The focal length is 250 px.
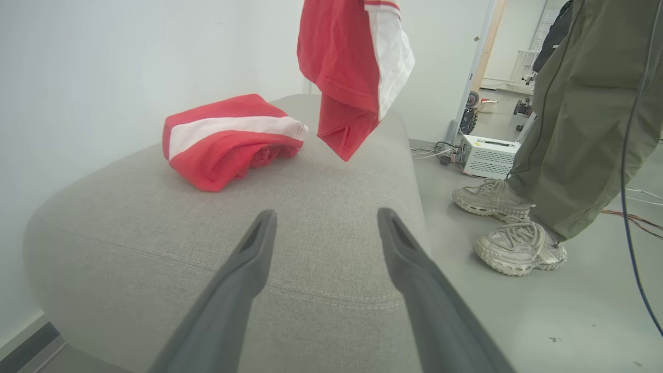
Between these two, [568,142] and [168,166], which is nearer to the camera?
[168,166]

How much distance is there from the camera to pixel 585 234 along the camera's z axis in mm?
905

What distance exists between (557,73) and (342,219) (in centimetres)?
69.5

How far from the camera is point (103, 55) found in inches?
18.35

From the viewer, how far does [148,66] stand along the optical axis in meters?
0.56

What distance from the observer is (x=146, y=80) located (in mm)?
569

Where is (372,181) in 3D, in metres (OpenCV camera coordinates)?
(0.058, -0.024, 0.389)

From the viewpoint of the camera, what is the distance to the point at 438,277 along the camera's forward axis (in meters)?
0.07

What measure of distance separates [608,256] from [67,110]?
1.51 metres

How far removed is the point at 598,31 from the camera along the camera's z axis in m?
0.45

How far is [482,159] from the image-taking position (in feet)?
4.09

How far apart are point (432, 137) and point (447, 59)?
42.3 cm

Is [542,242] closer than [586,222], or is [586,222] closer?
[586,222]

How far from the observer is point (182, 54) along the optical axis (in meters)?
0.64

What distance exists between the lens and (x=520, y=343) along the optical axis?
546mm

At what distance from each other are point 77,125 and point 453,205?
3.843 ft

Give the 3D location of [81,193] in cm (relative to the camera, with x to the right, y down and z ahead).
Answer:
(-35.0, -0.5, 32.8)

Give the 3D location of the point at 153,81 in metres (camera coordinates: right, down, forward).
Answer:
(-0.439, -0.281, 0.588)

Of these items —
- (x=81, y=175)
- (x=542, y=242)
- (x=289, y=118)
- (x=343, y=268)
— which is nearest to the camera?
(x=343, y=268)

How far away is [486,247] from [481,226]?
8.25 inches

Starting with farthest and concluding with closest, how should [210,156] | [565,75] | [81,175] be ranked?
[565,75], [81,175], [210,156]

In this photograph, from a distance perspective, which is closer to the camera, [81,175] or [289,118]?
[289,118]

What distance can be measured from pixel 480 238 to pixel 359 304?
69.7cm
